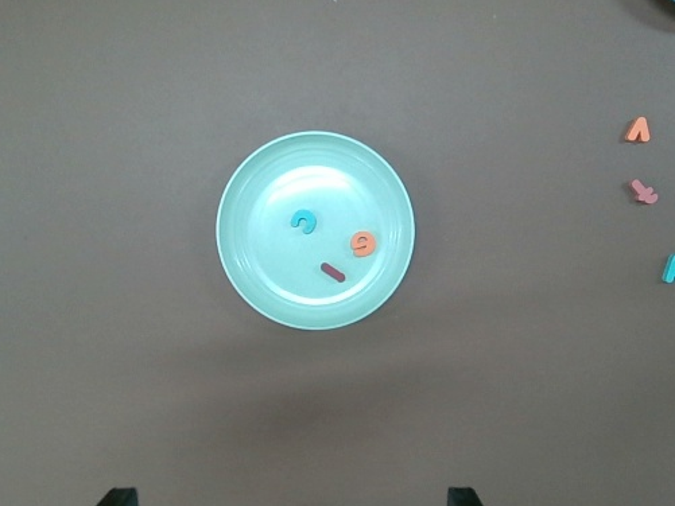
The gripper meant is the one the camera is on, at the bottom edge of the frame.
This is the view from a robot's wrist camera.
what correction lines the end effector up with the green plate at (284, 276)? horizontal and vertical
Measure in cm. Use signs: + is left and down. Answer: +3.5, -5.5
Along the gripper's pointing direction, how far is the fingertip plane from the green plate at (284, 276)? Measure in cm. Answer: 38.8
